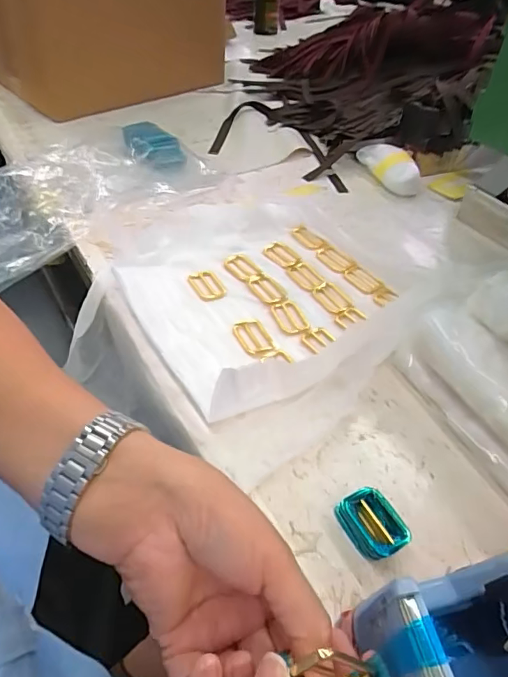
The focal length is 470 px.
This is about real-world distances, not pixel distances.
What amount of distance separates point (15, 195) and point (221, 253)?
11.72 inches

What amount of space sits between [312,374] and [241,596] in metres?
0.18

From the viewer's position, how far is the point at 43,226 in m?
0.60

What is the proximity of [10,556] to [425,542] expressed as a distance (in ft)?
1.04

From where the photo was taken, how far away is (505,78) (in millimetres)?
397

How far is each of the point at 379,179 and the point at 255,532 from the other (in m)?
0.60

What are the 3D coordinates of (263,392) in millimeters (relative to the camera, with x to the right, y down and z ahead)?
(8, 45, 389)

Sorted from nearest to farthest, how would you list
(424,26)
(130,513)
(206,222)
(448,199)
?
1. (130,513)
2. (206,222)
3. (448,199)
4. (424,26)

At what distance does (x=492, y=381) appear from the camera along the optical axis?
35.6cm

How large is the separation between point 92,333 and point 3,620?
12.11 inches

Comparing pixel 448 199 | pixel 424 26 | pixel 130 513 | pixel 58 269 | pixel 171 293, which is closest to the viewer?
pixel 130 513

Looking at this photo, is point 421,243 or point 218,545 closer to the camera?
point 218,545

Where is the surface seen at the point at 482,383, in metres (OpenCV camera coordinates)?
(0.176, 0.035, 0.363)

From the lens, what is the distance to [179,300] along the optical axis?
490 millimetres

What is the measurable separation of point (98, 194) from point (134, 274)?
21.0cm

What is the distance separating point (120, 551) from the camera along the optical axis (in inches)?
9.22

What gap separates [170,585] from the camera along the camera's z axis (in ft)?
0.77

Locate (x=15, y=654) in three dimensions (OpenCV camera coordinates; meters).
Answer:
(-0.128, 0.169, 0.253)

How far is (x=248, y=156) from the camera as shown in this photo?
76.3 centimetres

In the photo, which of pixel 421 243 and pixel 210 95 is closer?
pixel 421 243

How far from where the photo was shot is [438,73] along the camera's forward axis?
2.676 feet

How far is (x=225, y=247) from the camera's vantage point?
0.56 m

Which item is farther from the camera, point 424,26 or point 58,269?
point 58,269
